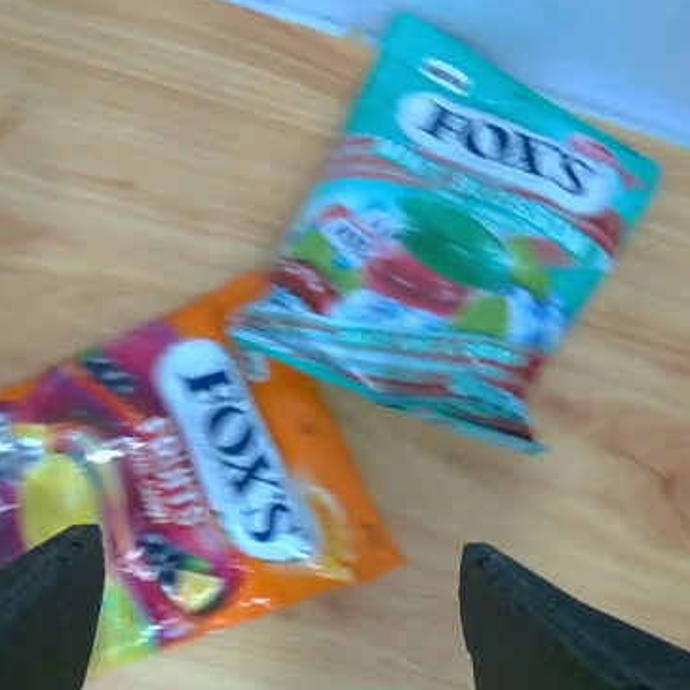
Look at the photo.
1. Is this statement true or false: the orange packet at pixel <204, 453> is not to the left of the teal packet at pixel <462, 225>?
false
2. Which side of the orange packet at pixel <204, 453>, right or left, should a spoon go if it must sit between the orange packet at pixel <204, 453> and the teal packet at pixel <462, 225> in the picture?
right
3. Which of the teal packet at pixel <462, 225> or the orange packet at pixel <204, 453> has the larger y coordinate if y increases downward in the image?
the orange packet
